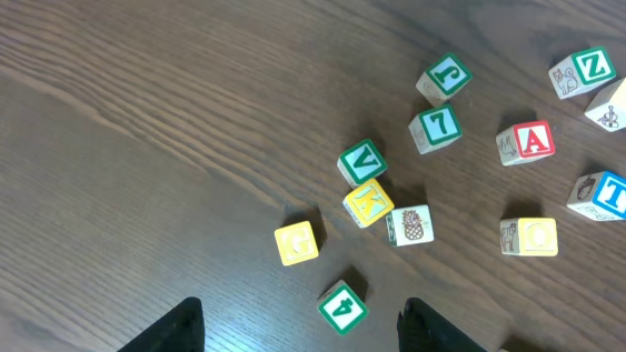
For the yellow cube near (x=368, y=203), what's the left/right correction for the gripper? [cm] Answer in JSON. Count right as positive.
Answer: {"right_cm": 5.7}
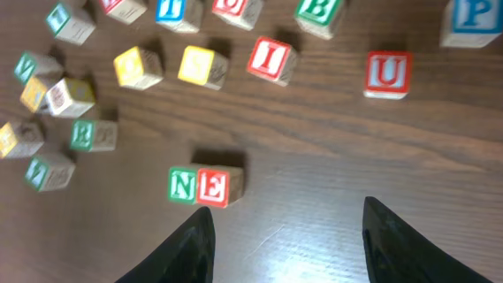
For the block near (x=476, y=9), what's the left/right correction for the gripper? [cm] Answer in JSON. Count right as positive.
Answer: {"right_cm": 13.2}
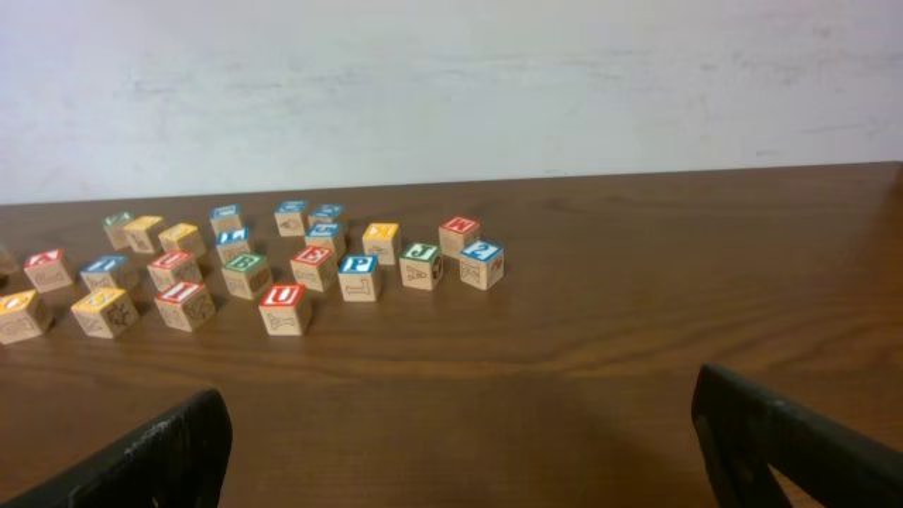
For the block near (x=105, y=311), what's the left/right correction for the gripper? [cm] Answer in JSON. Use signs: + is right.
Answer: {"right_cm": -28.4}
